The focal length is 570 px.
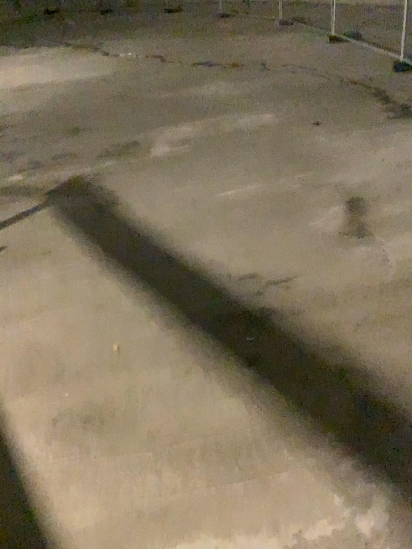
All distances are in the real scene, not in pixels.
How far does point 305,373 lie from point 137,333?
95 centimetres

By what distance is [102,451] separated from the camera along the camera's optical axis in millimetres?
2423

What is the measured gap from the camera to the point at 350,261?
11.8 feet

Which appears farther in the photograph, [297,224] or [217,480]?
[297,224]

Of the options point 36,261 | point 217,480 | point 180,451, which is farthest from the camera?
point 36,261

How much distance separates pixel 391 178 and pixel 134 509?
3.58m

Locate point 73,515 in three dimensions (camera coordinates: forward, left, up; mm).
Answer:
(2151, 507, -919)

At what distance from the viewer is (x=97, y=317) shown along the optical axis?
10.7ft

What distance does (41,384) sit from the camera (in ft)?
9.20

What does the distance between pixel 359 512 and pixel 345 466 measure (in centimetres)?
21

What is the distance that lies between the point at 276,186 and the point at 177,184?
2.82ft

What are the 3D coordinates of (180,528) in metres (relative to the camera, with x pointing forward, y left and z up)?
(2.08, 0.10, -0.94)

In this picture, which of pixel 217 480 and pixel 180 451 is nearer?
pixel 217 480

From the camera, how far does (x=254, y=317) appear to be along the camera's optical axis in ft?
10.3

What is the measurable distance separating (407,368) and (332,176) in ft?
8.23

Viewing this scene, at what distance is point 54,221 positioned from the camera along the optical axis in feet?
14.5

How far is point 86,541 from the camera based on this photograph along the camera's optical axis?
6.72 feet

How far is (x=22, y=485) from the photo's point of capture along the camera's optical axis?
229 cm

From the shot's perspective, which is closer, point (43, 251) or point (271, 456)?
point (271, 456)

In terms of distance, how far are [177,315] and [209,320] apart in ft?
0.64

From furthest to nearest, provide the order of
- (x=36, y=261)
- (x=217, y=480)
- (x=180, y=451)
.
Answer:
(x=36, y=261) → (x=180, y=451) → (x=217, y=480)

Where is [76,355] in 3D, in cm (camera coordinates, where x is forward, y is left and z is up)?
(299, 69, -43)

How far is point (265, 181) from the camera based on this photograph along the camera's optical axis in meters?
4.86
